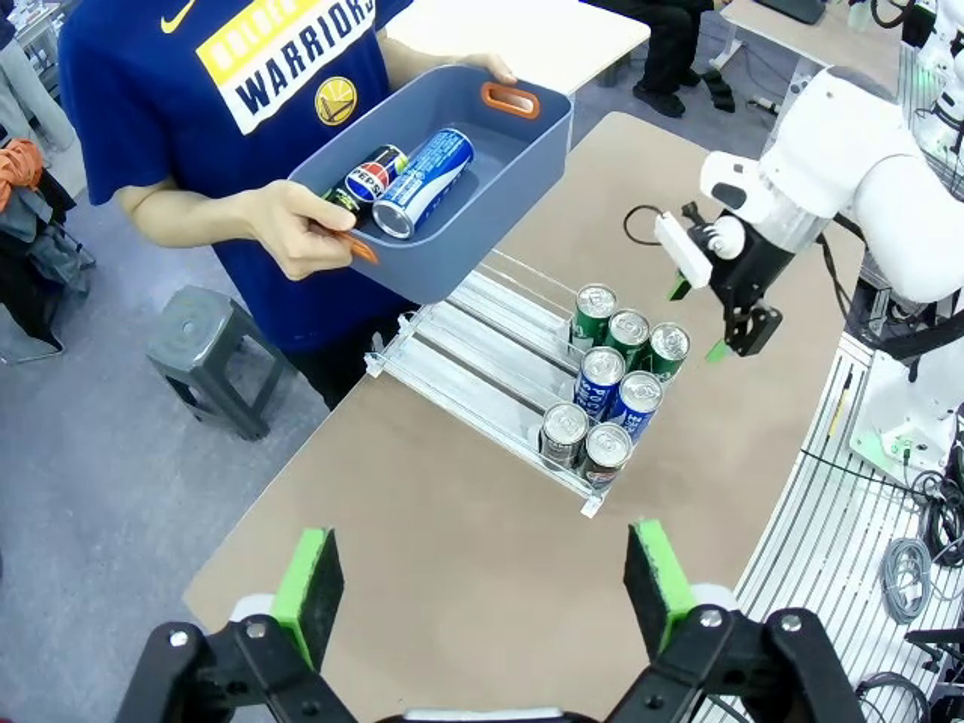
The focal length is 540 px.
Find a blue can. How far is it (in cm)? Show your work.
Pixel: (637, 402)
Edge pixels: (622, 425), (652, 373)
Size in pixels = √((652 − 622)² + (425 − 373)²) = 60 px
Physical size ≈ 7.1 cm
Distance from the camera = focal length × physical size ÷ size in pixels = 540 × 7.1 ÷ 60 = 63.9 cm
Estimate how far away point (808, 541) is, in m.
0.759
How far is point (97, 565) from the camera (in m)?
1.445
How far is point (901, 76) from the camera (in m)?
1.387
